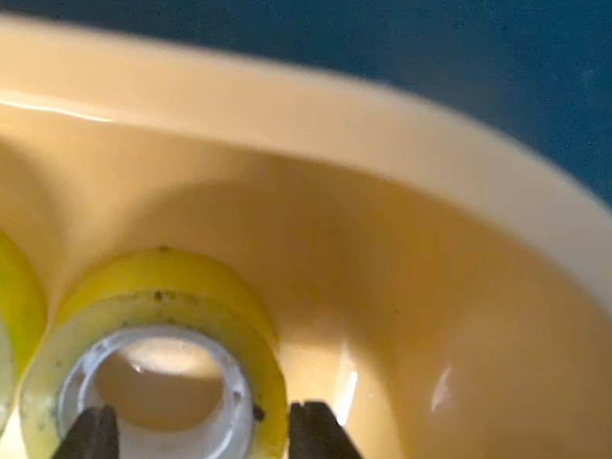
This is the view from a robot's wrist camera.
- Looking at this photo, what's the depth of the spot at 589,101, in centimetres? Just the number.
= 11.4
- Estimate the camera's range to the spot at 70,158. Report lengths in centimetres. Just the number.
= 9.3
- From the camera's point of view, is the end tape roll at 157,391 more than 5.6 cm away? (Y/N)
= Y
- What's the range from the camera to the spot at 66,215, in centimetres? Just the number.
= 9.6
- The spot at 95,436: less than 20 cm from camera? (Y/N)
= Y
